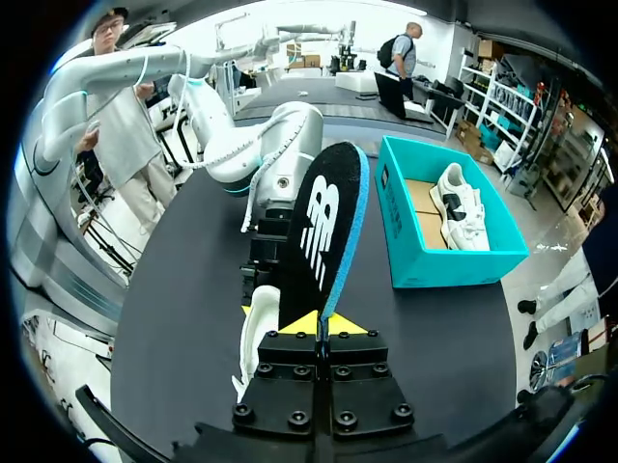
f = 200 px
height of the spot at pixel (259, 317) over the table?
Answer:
2.9 inches
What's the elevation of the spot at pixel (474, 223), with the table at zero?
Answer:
3.4 inches
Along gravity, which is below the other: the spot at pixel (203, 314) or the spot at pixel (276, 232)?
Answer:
The spot at pixel (203, 314)
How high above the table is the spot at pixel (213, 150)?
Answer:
8.7 inches
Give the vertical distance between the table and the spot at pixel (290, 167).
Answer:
7.7 inches
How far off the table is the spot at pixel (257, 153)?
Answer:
7.9 inches
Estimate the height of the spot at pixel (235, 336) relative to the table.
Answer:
0.0 inches
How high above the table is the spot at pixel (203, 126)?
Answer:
9.0 inches
